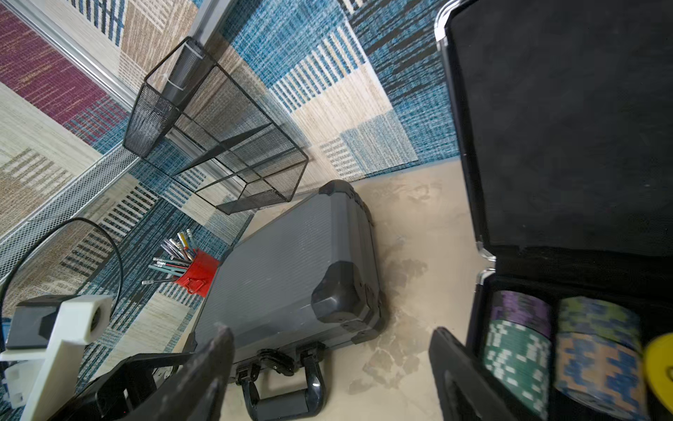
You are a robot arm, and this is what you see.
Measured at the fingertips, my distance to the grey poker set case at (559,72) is 214 millimeters.
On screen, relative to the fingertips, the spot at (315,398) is lower.
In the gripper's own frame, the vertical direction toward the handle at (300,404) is down.
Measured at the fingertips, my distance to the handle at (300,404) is 267 millimeters.
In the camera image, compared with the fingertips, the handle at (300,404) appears lower.
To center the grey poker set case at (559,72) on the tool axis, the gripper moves 151 millimeters to the right and 93 millimeters up.
